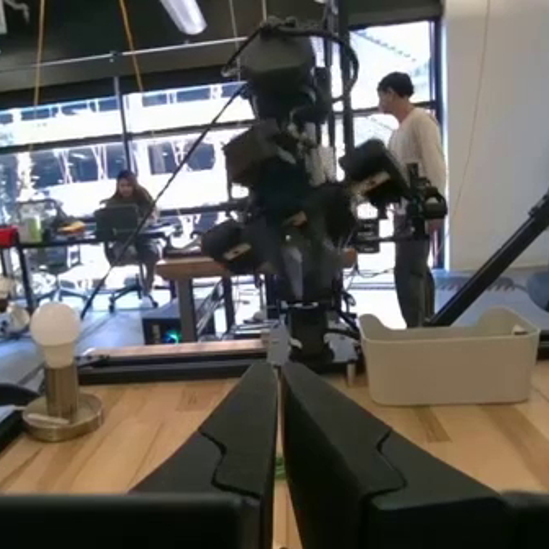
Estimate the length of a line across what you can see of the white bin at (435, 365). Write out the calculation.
Actual size ≈ 18.6 cm
Edge pixels: (365, 358), (537, 354)
Size in pixels = √((537 − 365)² + (358 − 354)²) = 172 px
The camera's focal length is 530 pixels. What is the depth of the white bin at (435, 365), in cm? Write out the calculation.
Distance = focal length × actual size ÷ size in pixels = 530 × 18.6 ÷ 172 = 57.3 cm
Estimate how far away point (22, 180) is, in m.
4.435
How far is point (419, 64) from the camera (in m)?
3.813
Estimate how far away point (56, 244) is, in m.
4.017
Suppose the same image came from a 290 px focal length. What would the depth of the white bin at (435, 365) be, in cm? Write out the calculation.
Distance = focal length × actual size ÷ size in pixels = 290 × 18.6 ÷ 172 = 31.4 cm
